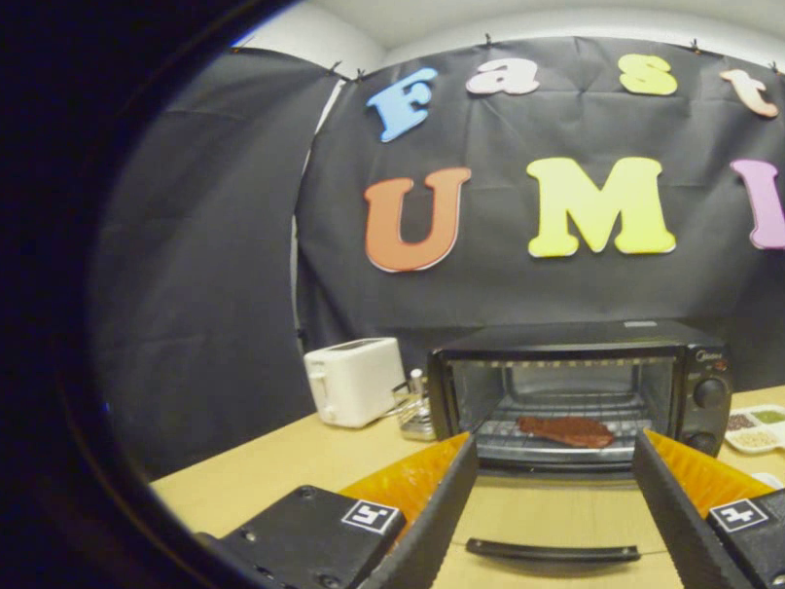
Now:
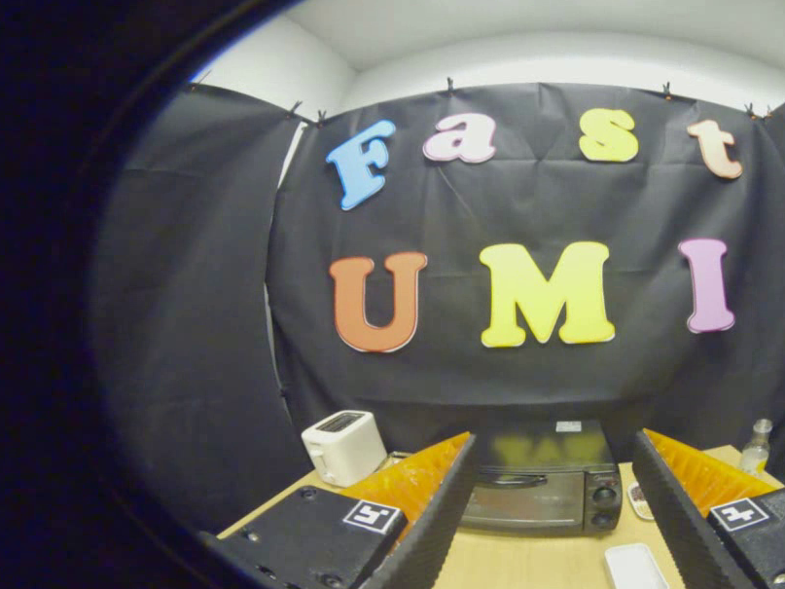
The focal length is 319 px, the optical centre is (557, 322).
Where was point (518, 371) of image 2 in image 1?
[570, 285]
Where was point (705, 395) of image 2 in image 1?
[775, 323]
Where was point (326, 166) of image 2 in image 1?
[366, 109]
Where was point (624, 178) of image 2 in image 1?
[667, 109]
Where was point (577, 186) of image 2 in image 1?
[622, 113]
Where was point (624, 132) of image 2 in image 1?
[662, 73]
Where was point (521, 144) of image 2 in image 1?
[564, 80]
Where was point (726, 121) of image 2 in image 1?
[754, 73]
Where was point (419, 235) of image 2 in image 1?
[463, 154]
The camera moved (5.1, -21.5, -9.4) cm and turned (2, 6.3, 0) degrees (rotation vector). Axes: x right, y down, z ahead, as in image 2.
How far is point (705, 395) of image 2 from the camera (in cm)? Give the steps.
Match in image 1: (775, 323)
Lens distortion: too large to triangulate
Estimated depth ~ 83.2 cm
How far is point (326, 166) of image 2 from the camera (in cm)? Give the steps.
Match in image 1: (366, 109)
Lens distortion: too large to triangulate
Estimated depth ~ 74.5 cm
